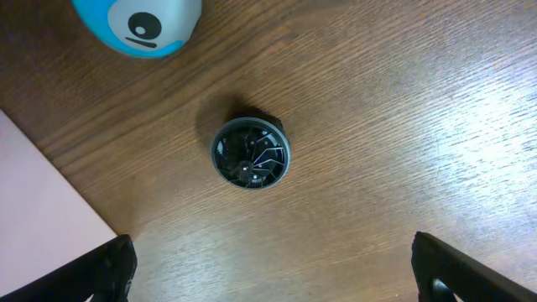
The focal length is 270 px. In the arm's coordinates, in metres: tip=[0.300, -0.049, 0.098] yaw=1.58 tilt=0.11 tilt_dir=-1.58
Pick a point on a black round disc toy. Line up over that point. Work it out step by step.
Black round disc toy: pixel (250, 150)
Where the gripper would land: (281, 149)
Error right in the image ≈ -0.020 m
Error up in the image ≈ -0.001 m
Image right, in the arm's axes = (cos(yaw), sin(yaw)) = (cos(1.58), sin(1.58)) = (-0.009, 1.000)
Image up, in the arm's axes = (-sin(yaw), cos(yaw)) = (-1.000, -0.009)
Move = error right * image right + error up * image up = -0.020 * (-0.009, 1.000) + (-0.001) * (-1.000, -0.009) = (0.001, -0.020) m
Goal = tip + move = (0.300, -0.049) + (0.001, -0.020) = (0.301, -0.069) m
Length of the move = sqrt(0.001^2 + (-0.020)^2) = 0.02002 m
Lined up before moving (within 0.02 m)? 0.02002 >= 0.02, so no
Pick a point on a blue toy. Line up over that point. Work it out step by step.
Blue toy: pixel (144, 28)
Where the gripper would land: (281, 149)
Error right in the image ≈ -0.061 m
Error up in the image ≈ 0.071 m
Image right, in the arm's axes = (cos(yaw), sin(yaw)) = (cos(1.58), sin(1.58)) = (-0.009, 1.000)
Image up, in the arm's axes = (-sin(yaw), cos(yaw)) = (-1.000, -0.009)
Move = error right * image right + error up * image up = -0.061 * (-0.009, 1.000) + 0.071 * (-1.000, -0.009) = (-0.070, -0.062) m
Goal = tip + move = (0.300, -0.049) + (-0.070, -0.062) = (0.230, -0.111) m
Length of the move = sqrt((-0.070)^2 + (-0.062)^2) = 0.094 m
Lined up before moving (within 0.02 m)? 0.094 >= 0.02, so no
